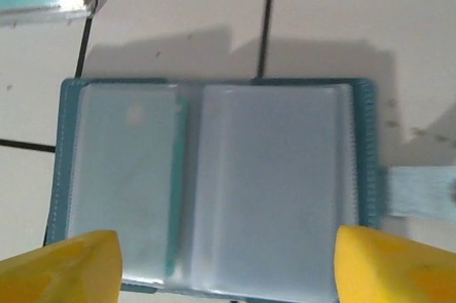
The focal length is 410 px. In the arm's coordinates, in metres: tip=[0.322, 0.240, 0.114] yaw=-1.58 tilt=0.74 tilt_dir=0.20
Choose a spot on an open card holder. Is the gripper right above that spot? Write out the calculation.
Open card holder: at (217, 184)
Where the gripper would land: (264, 227)
Error right in the picture ≈ -0.021 m
Error up in the picture ≈ 0.020 m
Picture right, in the arm's axes = (cos(yaw), sin(yaw)) = (cos(-1.58), sin(-1.58)) = (-0.009, -1.000)
Picture up, in the arm's axes = (-sin(yaw), cos(yaw)) = (1.000, -0.009)
Move = error right × picture right + error up × picture up = -0.021 × (-0.009, -1.000) + 0.020 × (1.000, -0.009) = (0.020, 0.021) m
New position = tip + move = (0.322, 0.240) + (0.020, 0.021) = (0.342, 0.261) m
Length of the move = √(0.020² + 0.021²) = 0.029 m
Lined up (within 0.02 m)? 0.029 ≥ 0.02, so no
